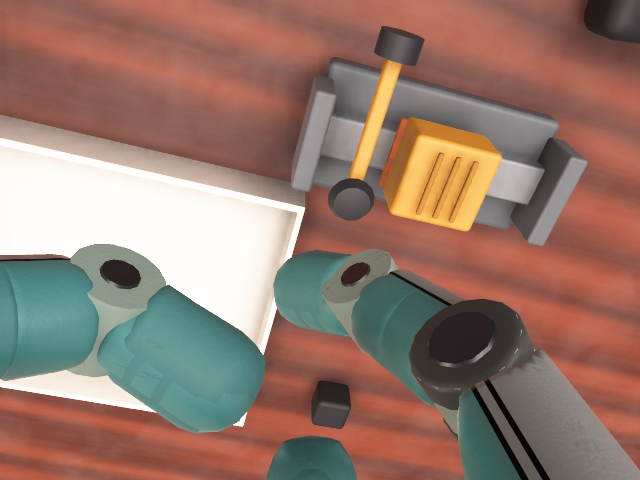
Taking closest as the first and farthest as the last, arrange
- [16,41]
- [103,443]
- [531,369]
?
[531,369] < [16,41] < [103,443]

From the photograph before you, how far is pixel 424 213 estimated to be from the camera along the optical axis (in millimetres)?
319

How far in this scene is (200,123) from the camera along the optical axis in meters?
0.357

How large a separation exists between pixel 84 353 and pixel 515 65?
32.7 cm

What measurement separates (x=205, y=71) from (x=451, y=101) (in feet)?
0.494

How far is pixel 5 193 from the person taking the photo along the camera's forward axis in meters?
0.375

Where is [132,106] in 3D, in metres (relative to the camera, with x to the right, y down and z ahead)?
(-0.118, -0.084, 0.350)

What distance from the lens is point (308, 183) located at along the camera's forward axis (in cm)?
32.5

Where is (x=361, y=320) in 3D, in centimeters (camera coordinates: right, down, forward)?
(0.8, 1.5, 10.3)

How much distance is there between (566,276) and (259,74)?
0.271m

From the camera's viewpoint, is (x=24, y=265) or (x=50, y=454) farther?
(x=50, y=454)

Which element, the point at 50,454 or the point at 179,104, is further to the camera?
the point at 50,454

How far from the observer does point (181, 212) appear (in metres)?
0.386

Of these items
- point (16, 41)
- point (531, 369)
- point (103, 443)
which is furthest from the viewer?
point (103, 443)

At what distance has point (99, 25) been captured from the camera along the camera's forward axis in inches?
12.82

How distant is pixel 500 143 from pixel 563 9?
0.084 m

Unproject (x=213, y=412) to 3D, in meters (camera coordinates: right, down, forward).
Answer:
(-0.017, 0.027, 0.087)

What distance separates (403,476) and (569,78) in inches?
15.18

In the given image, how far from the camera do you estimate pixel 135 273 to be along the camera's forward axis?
9.3 centimetres

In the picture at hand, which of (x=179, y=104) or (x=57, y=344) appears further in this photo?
(x=179, y=104)

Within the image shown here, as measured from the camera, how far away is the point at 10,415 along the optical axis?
1.580 feet

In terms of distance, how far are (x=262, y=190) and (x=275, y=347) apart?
15.2 cm

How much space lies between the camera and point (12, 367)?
0.257 ft
